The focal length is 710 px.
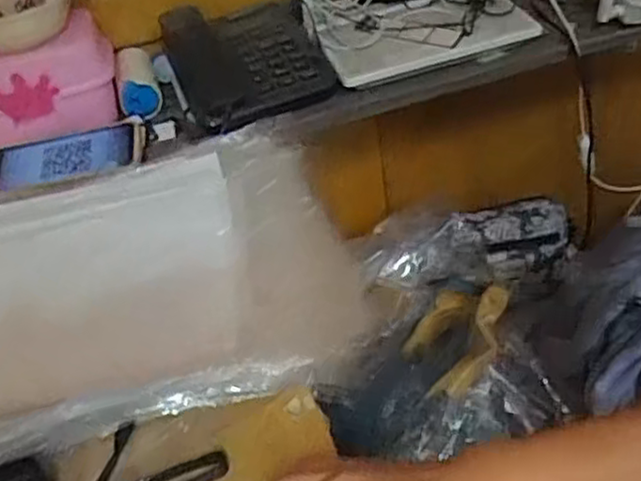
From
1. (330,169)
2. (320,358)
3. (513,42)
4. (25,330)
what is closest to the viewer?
(320,358)

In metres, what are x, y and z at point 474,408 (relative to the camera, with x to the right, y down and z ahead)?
(0.167, 0.182, 0.789)

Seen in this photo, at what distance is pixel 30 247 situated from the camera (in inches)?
24.40

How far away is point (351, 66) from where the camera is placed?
0.746 metres

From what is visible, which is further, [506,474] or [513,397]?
[513,397]

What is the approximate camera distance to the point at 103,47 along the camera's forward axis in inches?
29.87

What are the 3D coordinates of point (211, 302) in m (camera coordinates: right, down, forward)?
(-0.086, 0.048, 0.558)

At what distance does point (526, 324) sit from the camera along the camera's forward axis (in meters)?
0.920

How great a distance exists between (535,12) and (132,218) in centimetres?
52.1

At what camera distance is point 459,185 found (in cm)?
110.5

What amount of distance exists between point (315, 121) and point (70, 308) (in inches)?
12.26

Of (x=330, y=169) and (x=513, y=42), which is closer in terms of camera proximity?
(x=513, y=42)

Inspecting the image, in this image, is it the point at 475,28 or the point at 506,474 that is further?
the point at 475,28

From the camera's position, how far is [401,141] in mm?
987

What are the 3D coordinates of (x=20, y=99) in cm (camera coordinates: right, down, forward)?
(-30.0, -14.1, 69.2)

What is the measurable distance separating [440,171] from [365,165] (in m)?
0.117

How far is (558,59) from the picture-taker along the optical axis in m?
0.789

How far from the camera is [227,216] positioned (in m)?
0.601

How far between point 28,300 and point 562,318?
64.6 centimetres

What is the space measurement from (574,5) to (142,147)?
0.519 metres

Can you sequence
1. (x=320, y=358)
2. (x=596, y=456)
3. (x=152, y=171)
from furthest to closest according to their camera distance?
1. (x=152, y=171)
2. (x=320, y=358)
3. (x=596, y=456)

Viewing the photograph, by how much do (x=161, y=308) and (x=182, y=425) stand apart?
0.310 ft

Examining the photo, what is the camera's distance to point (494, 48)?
756 mm
